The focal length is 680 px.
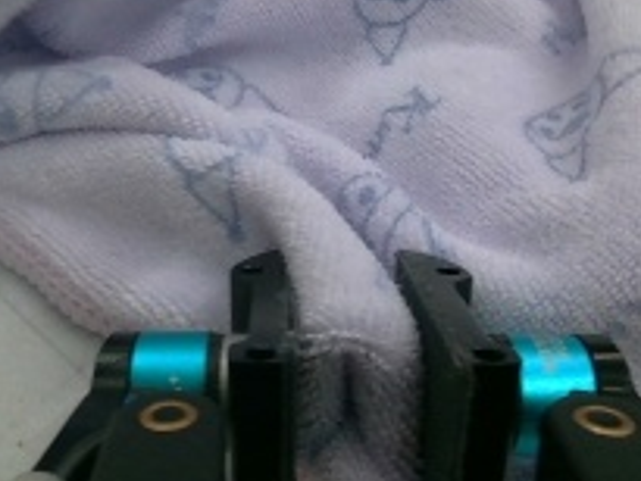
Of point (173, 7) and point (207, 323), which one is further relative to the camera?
point (173, 7)

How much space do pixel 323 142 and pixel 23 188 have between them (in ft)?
0.153

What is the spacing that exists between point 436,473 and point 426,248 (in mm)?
35

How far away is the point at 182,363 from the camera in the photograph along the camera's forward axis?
0.251ft

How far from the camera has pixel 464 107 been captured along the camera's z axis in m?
0.123

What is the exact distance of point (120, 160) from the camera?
0.321 ft

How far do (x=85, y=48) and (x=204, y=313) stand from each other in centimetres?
5.2

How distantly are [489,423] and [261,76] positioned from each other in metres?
0.081

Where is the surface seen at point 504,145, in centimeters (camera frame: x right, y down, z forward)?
(3.0, -1.6, 11.5)

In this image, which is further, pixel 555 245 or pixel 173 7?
pixel 173 7

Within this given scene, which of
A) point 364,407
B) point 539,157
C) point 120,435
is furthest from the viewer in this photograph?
point 539,157

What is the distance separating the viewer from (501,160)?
0.113 m

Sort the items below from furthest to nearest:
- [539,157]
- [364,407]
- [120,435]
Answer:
1. [539,157]
2. [364,407]
3. [120,435]

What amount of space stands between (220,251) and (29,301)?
36mm

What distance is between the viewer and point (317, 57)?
133 mm

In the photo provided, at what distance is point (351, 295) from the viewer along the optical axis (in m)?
0.087

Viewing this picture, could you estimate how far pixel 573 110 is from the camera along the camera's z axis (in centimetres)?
12.5

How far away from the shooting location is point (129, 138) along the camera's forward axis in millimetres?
100

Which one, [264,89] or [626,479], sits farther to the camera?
[264,89]

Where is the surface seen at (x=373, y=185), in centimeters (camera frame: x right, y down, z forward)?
(0.8, -0.8, 10.6)

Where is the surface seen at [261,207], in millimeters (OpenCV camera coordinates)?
(-8, -4, 95)

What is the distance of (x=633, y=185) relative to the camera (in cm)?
10.5
